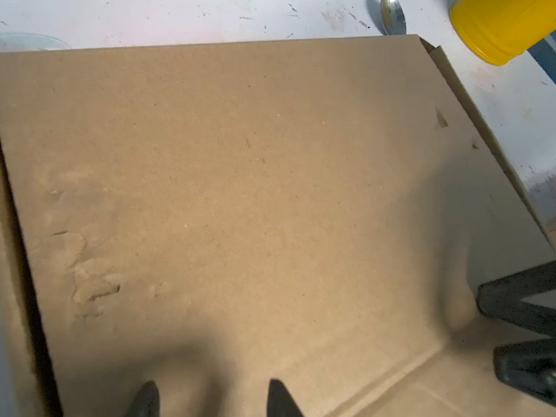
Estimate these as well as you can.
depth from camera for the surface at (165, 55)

approximately 142 mm

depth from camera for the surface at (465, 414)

approximately 157 mm

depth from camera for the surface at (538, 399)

approximately 152 mm

